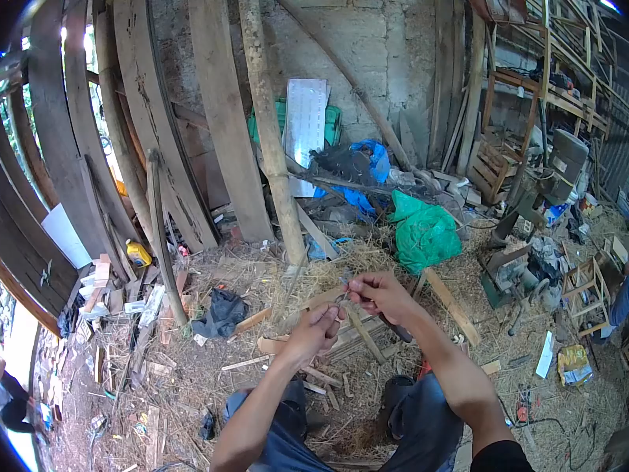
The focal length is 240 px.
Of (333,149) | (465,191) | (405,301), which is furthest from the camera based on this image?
(465,191)

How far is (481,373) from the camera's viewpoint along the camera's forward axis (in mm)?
258

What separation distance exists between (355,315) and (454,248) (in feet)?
1.84

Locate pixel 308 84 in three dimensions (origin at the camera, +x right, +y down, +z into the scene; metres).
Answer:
(-0.042, -0.826, 1.135)

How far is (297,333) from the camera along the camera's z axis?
1.124 ft

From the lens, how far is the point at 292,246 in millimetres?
1011

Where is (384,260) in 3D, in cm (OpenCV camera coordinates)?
(29.2, 10.1, 98.8)

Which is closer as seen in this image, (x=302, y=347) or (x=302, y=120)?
(x=302, y=347)

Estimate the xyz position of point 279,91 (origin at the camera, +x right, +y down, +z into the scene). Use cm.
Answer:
(-20.2, -81.2, 118.3)

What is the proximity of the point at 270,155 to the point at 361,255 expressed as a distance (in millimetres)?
546

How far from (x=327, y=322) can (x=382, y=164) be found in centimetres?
111.2

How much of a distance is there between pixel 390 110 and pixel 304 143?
623mm

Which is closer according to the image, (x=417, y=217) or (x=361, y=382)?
(x=361, y=382)

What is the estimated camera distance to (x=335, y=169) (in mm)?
1052

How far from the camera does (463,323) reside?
769 mm

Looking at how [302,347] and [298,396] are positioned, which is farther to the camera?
[298,396]

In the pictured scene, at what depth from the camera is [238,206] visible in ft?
3.75

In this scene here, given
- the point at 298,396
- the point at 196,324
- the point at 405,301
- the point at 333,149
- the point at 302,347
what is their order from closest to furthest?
the point at 302,347
the point at 405,301
the point at 298,396
the point at 196,324
the point at 333,149

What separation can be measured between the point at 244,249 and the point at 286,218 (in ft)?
1.28

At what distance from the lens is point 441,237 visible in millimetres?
944

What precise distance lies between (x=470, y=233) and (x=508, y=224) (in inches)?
12.45

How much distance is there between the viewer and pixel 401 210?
3.272 feet

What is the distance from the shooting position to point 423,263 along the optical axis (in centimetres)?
93.8
